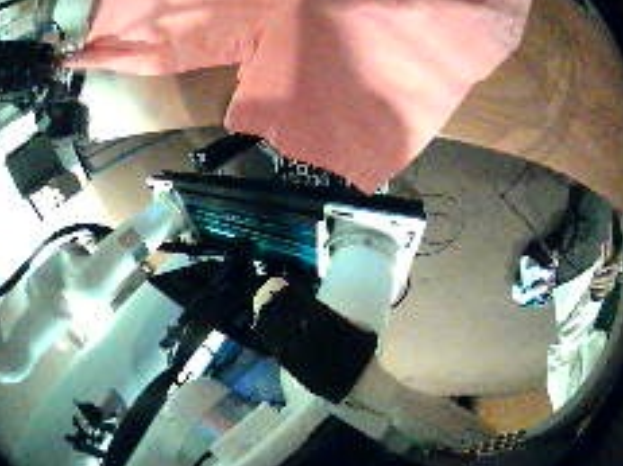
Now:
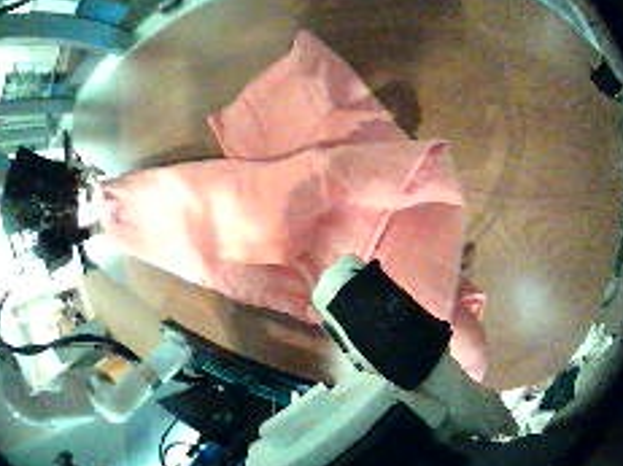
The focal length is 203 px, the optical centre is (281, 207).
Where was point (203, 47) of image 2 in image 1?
out of view
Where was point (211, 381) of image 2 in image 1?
[213, 246]
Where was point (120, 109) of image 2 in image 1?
out of view
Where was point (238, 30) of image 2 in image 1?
out of view
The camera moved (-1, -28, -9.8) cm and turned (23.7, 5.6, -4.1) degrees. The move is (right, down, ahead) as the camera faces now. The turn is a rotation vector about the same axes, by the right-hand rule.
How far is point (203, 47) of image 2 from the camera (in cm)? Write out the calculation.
Match in image 1: out of view, so can't triangulate
Estimated depth ~ 23.2 cm
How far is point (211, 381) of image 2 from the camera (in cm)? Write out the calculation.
Match in image 1: (213, 246)
Lens distortion: too large to triangulate
Estimated depth ~ 50.1 cm
